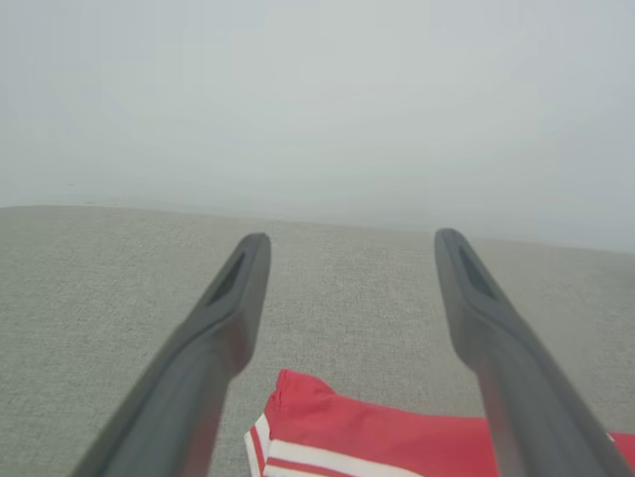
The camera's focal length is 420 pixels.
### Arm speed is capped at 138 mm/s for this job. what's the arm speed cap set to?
138 mm/s

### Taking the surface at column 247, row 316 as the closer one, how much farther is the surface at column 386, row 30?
Roughly 17 inches.

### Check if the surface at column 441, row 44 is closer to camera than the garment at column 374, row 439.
no

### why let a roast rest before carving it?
Resting lets the juices settle back into the meat so less runs out when it's cut.

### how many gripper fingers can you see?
There are two gripper fingers in view.

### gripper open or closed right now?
It's open

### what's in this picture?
A red piece of fabric with white stripes lies on a plain grey surface in front of two gripper fingers, with a pale backdrop behind.

